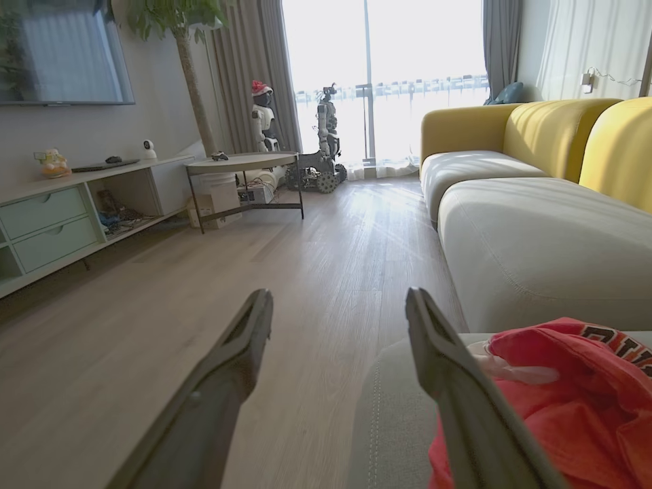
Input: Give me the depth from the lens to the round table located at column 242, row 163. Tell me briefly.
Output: It's roughly 213 centimetres from the lens.
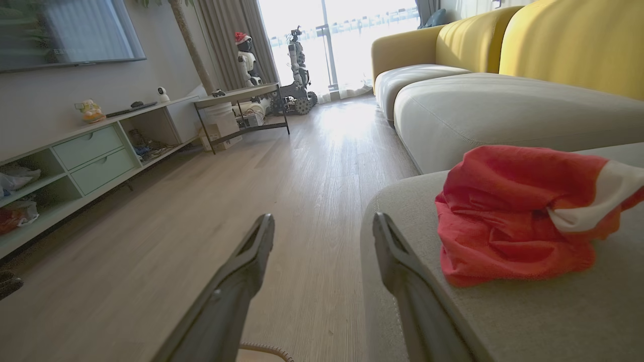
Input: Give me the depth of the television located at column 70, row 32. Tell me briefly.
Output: It's roughly 159 centimetres from the lens.
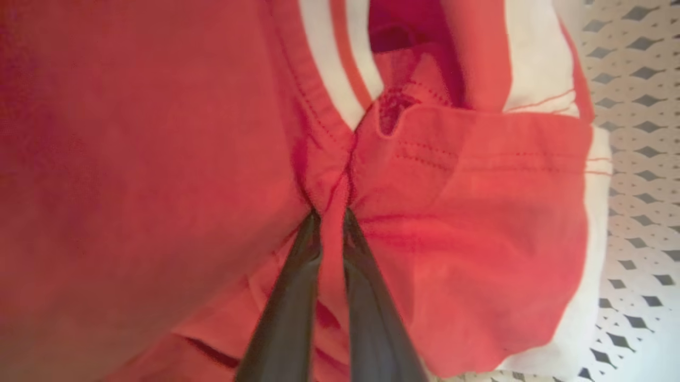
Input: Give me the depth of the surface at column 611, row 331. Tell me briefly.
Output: It's roughly 13 centimetres from the lens.
